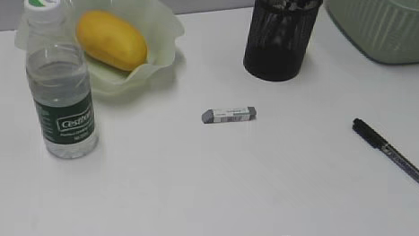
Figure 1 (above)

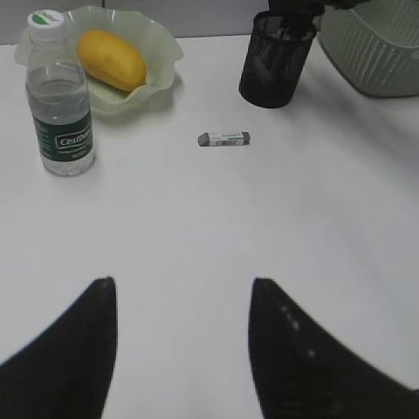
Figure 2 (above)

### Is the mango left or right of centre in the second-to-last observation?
Left.

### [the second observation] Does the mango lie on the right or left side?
Left.

